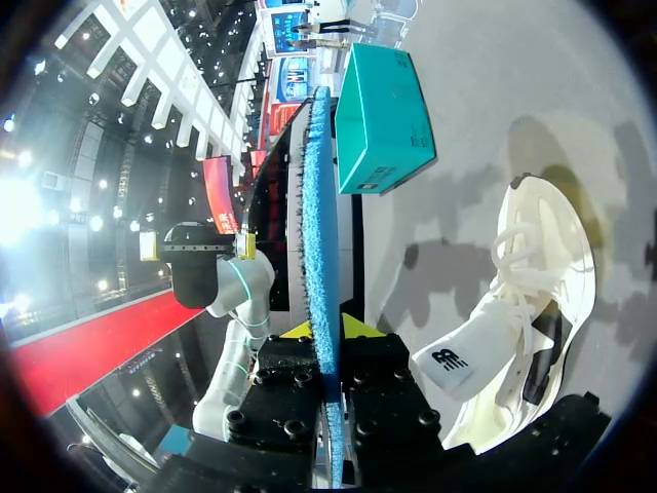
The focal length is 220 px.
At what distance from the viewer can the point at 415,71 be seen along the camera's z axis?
14.24 inches

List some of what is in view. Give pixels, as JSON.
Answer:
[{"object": "shoe", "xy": [534, 298]}, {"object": "insole", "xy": [320, 236]}]

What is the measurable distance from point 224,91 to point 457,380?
883.4 cm

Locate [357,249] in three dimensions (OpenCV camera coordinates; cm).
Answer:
(29.7, 15.3, 266.4)

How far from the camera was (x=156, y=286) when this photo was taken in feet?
14.290

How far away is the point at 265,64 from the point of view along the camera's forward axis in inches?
235.75

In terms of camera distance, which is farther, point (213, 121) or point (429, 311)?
point (213, 121)

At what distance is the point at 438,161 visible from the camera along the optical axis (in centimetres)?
35.6

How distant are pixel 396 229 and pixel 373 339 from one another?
53.5 centimetres

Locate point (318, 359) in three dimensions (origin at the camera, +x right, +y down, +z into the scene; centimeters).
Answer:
(-0.5, 4.3, 6.7)

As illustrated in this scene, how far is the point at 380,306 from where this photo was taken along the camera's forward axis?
0.742 metres

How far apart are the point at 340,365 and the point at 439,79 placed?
0.447m

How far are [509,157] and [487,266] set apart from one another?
0.150 metres

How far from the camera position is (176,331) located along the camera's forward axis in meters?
4.766

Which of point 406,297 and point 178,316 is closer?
point 406,297

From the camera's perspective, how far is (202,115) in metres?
5.555

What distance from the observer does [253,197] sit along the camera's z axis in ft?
8.621

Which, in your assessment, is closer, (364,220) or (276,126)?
(364,220)
